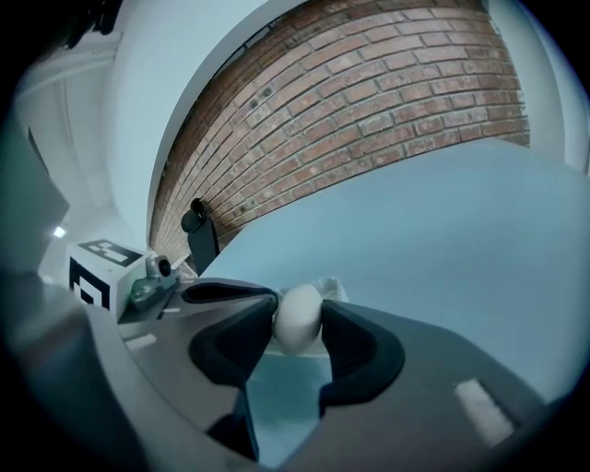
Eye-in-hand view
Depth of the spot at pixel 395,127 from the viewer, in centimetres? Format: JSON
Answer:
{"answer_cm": 33.3}
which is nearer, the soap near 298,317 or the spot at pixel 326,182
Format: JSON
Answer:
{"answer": "soap near 298,317"}
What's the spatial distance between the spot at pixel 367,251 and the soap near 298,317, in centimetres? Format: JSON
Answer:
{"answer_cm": 15.9}
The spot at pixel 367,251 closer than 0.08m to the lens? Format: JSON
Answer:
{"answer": false}
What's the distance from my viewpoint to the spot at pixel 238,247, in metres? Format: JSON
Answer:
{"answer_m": 0.525}
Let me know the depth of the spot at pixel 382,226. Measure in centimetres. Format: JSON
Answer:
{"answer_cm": 22.2}
